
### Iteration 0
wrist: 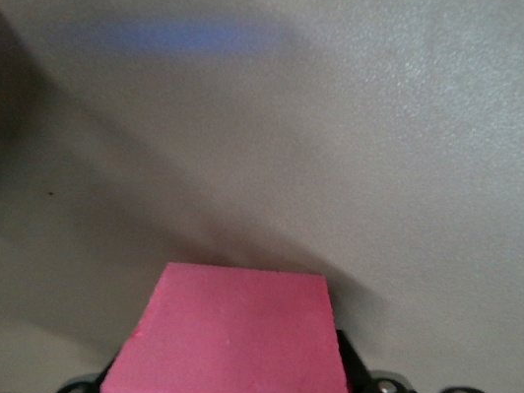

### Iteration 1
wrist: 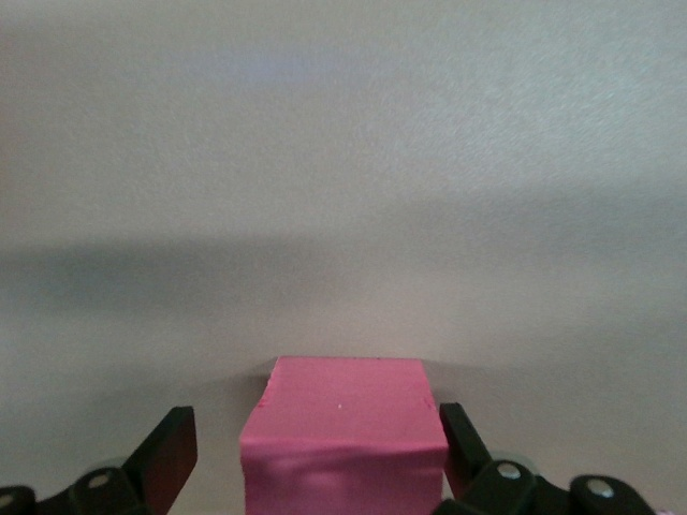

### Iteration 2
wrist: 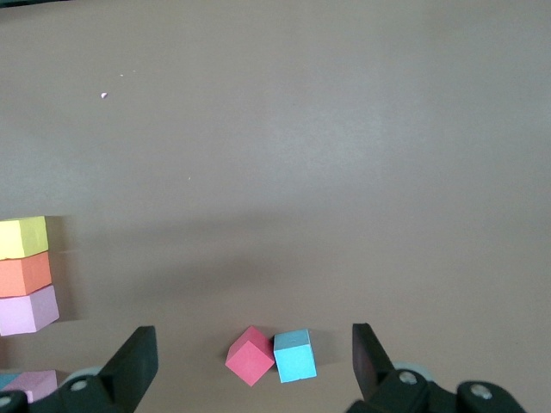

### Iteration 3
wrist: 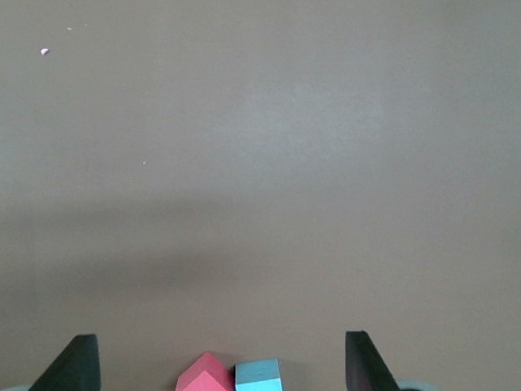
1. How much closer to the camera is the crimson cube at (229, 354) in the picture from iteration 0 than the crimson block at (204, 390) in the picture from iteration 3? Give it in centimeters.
45.4 cm.
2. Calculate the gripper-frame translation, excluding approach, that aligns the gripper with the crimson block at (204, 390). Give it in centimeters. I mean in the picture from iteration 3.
Left 4.8 cm, down 25.5 cm.
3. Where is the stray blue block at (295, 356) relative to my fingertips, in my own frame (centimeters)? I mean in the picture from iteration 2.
Right 4.4 cm, down 23.3 cm, forward 36.5 cm.
